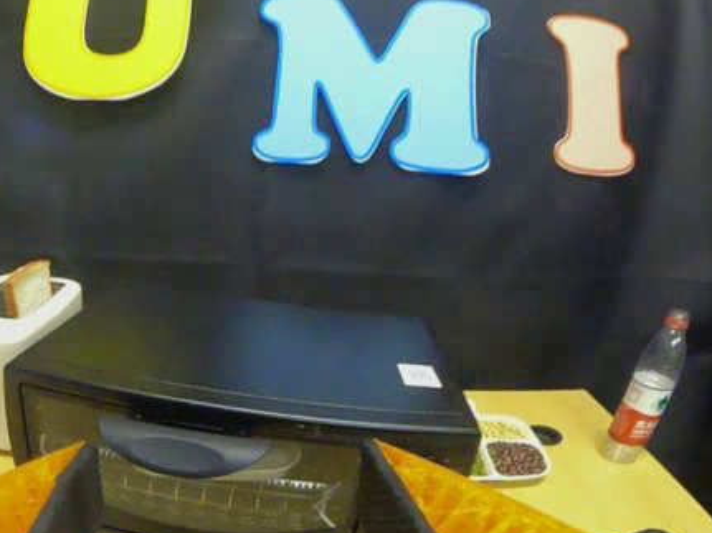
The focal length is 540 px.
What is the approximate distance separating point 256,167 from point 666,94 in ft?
2.574

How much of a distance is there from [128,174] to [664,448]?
1109mm

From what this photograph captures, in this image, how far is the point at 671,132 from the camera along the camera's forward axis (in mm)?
870

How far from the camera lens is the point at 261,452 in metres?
0.320

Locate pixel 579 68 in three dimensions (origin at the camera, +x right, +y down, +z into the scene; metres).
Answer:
(0.411, -0.383, 0.840)

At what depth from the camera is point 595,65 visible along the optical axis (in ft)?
2.764

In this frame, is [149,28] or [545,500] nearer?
[545,500]

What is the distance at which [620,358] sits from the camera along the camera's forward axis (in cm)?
94.8

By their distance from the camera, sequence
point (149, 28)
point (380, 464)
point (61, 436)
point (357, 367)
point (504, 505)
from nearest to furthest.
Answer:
point (504, 505) → point (380, 464) → point (61, 436) → point (357, 367) → point (149, 28)

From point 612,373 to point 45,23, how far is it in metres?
1.246

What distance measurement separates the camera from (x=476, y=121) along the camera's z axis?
32.75 inches

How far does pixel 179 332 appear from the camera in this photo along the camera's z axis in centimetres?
42.7

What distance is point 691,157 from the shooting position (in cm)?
88.1

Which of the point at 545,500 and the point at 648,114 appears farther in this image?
the point at 648,114

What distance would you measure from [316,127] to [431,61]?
227 millimetres

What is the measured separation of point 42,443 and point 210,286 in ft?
1.696

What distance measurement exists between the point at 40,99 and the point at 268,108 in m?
0.376

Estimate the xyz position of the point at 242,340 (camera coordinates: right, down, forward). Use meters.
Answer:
(-0.092, 0.071, 0.433)

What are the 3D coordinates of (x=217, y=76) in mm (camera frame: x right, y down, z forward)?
(-203, -336, 764)

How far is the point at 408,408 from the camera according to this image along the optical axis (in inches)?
14.12

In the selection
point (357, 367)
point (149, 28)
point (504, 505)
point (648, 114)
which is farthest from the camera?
point (648, 114)

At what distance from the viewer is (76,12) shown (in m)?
0.706
